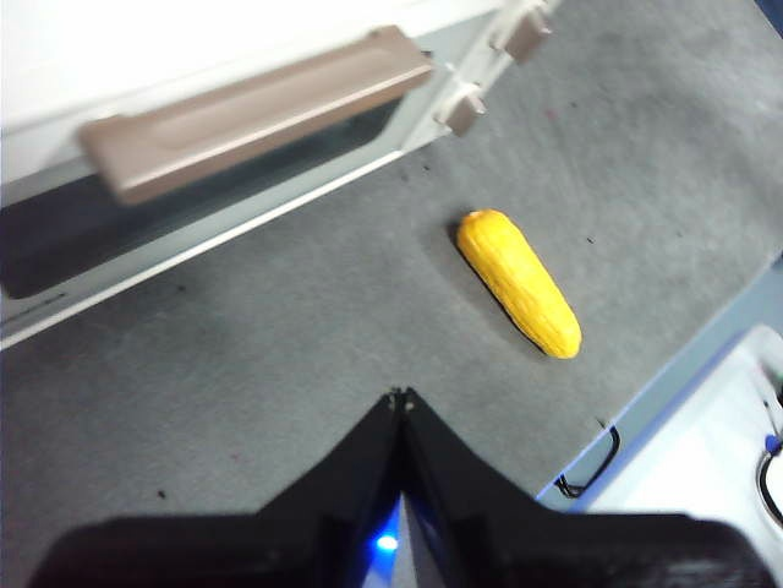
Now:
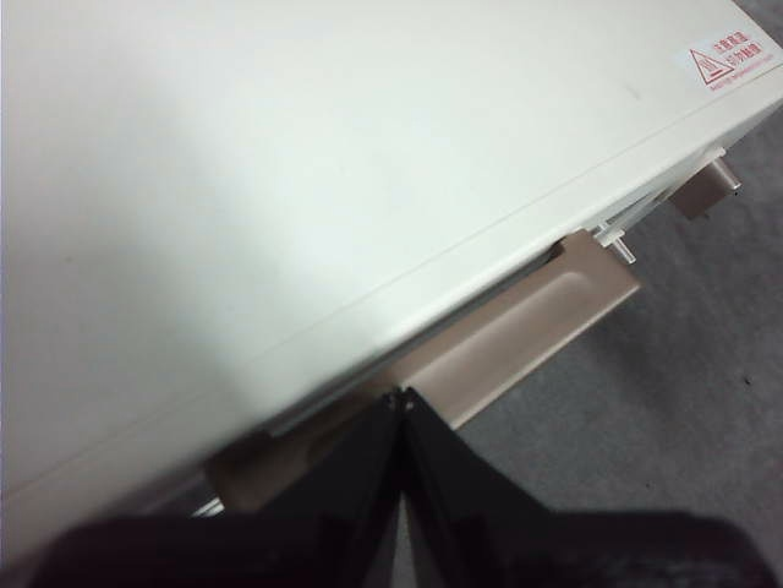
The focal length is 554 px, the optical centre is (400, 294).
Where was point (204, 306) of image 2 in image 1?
[71, 12]
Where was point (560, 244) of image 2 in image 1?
[378, 32]
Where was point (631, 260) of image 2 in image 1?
[482, 110]
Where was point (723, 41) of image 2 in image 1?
out of view
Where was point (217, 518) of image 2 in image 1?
on the gripper
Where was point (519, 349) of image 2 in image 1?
[328, 91]
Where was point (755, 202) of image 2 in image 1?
[618, 97]
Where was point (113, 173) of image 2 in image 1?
out of view
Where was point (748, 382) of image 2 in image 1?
[589, 241]
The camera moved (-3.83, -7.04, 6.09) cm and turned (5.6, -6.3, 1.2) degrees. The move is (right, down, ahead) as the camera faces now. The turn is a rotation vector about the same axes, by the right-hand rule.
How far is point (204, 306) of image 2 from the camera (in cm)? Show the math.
In image 1: (71, 12)
Lens distortion: small
Without the rotation = (71, 12) rotated by (-5.6, 6.3, -1.2) degrees = (155, 96)
Disparity in y = 96 − 306 = -210 px
Pixels from centre = 96 − 294 = -198 px
Depth = (focal length × move down − pixels from centre × move ahead) ÷ disparity = (554 × (-7.04) − (-198) × 6.09) ÷ (-210) = (-3900.16 − (-1205.82)) ÷ (-210) = -2694.34 ÷ (-210) = 12.8 cm
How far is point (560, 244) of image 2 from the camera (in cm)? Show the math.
In image 1: (378, 32)
Lens distortion: small
Without the rotation = (378, 32) rotated by (-5.6, 6.3, -1.2) degrees = (434, 95)
Disparity in y = 95 − 244 = -149 px
Pixels from centre = 95 − 294 = -199 px
Depth = (focal length × move down − pixels from centre × move ahead) ÷ disparity = (554 × (-7.04) − (-199) × 6.09) ÷ (-149) = (-3900.16 − (-1211.91)) ÷ (-149) = -2688.25 ÷ (-149) = 18.0 cm
